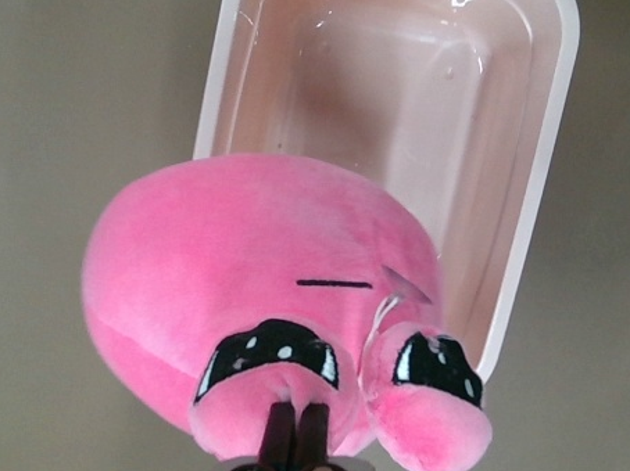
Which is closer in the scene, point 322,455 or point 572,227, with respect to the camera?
point 322,455

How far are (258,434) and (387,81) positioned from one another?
1.327ft

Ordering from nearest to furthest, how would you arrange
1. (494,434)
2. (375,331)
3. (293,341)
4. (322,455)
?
(322,455) < (293,341) < (375,331) < (494,434)

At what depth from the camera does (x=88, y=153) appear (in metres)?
0.521

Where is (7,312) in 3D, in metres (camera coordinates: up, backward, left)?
(-0.078, -0.548, 0.309)

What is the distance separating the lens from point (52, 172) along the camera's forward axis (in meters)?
0.526

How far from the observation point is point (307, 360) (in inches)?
6.34

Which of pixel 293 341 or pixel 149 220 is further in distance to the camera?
pixel 149 220

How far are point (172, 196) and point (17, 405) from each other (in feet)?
1.507

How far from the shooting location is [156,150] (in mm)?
515

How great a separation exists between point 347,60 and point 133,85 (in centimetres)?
20.1

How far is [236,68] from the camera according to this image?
378 millimetres

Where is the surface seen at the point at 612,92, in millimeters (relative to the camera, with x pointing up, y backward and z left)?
(131, -479, -272)

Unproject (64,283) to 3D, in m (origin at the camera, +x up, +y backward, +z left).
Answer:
(-0.048, -0.540, 0.248)

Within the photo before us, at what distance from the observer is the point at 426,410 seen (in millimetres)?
165

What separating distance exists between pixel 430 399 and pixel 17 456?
562 mm

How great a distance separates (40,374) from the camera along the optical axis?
55.4 cm

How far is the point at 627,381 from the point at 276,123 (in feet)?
1.388

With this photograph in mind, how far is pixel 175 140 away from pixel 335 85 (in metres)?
0.159

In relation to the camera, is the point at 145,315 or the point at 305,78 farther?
the point at 305,78

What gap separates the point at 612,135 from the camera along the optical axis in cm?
48.3

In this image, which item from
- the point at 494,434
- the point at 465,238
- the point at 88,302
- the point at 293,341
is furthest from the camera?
the point at 494,434

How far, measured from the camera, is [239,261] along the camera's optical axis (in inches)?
8.10
